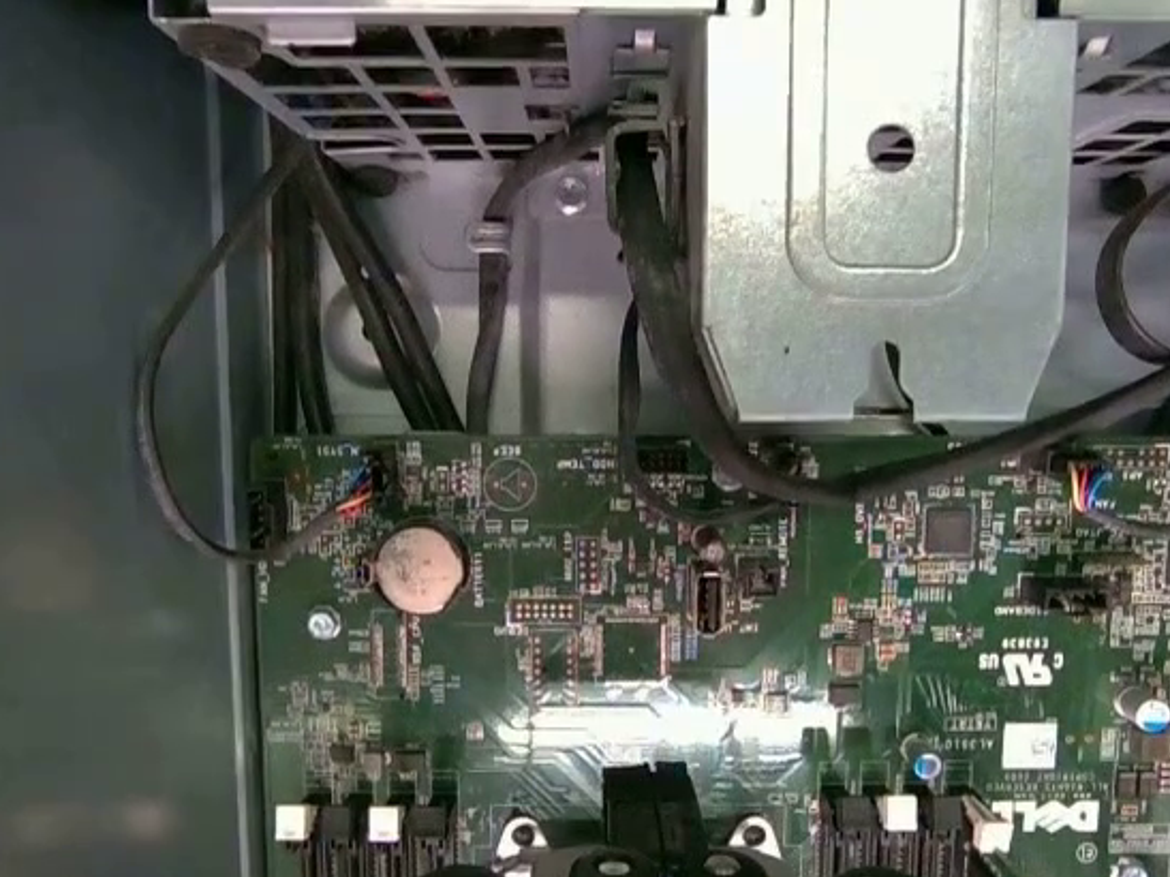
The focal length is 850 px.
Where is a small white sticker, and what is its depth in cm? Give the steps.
Position in the image: (1029, 743)
Edge pixels: (1002, 745), (1055, 745)
Size in pixels = 1055 - 1002 = 53 px
Physical size: about 1.3 cm
Distance from the camera = focal length * physical size / size in pixels = 850 * 1.3 / 53 = 20.8 cm
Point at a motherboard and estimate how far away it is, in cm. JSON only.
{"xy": [503, 632], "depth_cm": 20.0}
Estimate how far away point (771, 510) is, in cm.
19.7
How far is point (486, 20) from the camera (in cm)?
11.3
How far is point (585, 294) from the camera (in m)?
0.21
